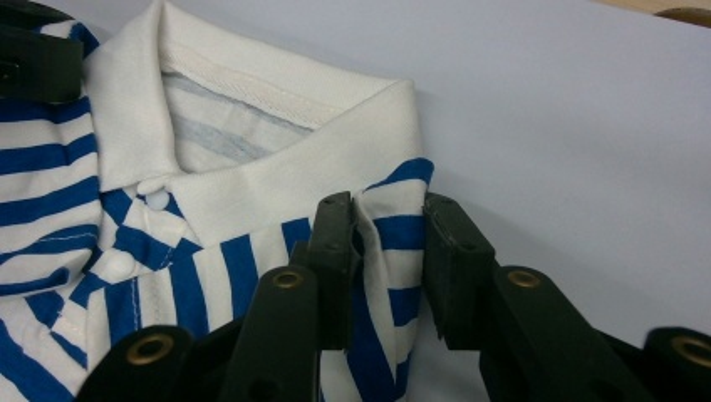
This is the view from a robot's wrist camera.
What's the depth to the spot at pixel (693, 226) (mm)?
106

Which is the far one, the spot at pixel (488, 57) or the spot at pixel (420, 243)?
spot at pixel (488, 57)

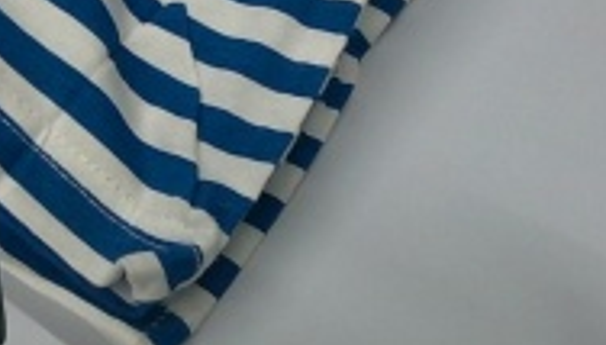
What's the depth to the spot at pixel (166, 101) (mm)?
166

Which is the far one, the spot at pixel (375, 27) or the spot at pixel (520, 188)?
spot at pixel (375, 27)

